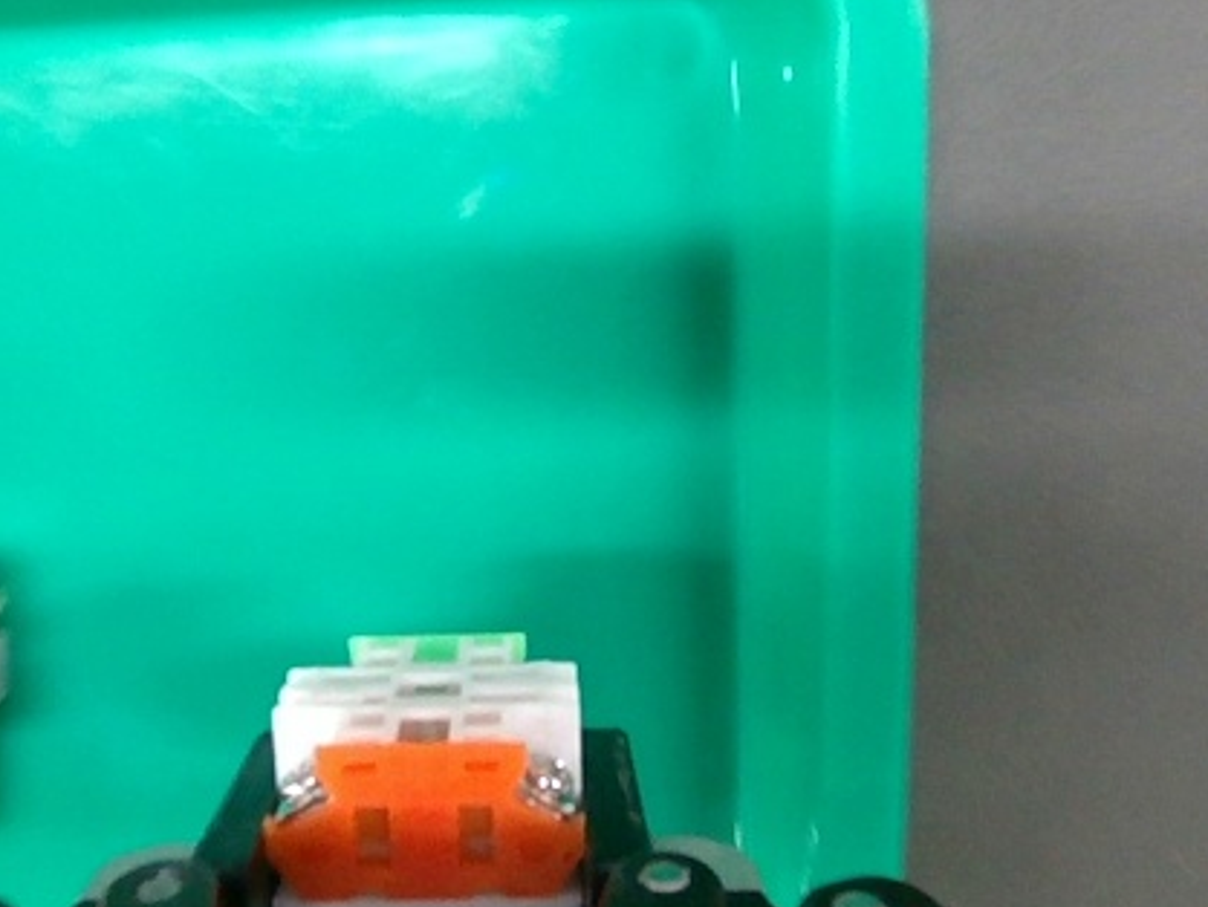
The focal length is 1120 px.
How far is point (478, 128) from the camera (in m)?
0.198
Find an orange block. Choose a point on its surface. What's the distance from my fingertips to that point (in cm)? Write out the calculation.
Where the fingertips would meet: at (444, 842), depth ≈ 16.4 cm
Orange block: at (420, 818), depth ≈ 12.8 cm
Forward = object depth - fingertip depth = 12.8 - 16.4 = -3.6 cm
Right of the fingertips ≈ 0.0 cm
Down from the fingertips ≈ -1.6 cm
Distance = √(forward² + right² + down²) = √((-3.6)² + 0.0² + (-1.6)²) = 3.9 cm
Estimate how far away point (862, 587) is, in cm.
18.8
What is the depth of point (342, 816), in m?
0.128
